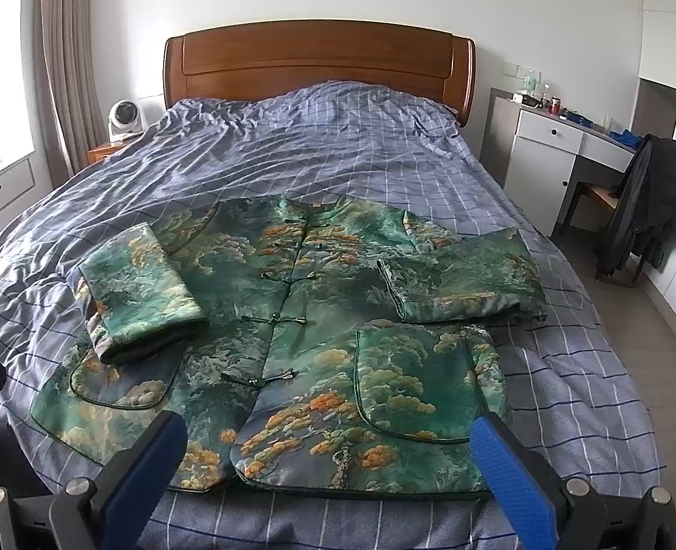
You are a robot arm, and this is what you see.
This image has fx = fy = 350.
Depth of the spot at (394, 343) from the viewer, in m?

0.358 m

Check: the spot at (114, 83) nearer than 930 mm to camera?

no

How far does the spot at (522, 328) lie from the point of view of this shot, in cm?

45.9 cm

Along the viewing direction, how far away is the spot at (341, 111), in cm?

147.0 cm

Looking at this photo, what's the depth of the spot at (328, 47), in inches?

64.5 in

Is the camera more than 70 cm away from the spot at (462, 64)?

yes

